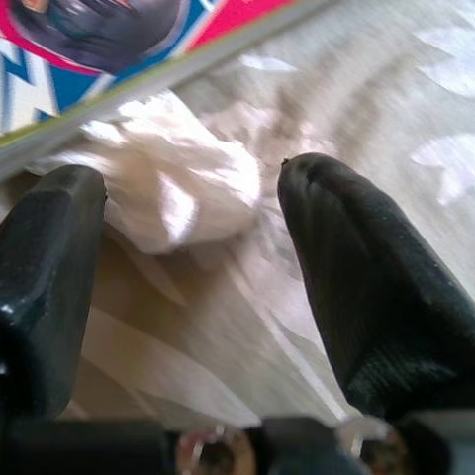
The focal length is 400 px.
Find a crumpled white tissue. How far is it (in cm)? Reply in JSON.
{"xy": [159, 198], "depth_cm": 10.1}
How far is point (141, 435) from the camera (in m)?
0.048
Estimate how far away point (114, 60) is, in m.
0.098
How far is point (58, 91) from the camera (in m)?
0.095
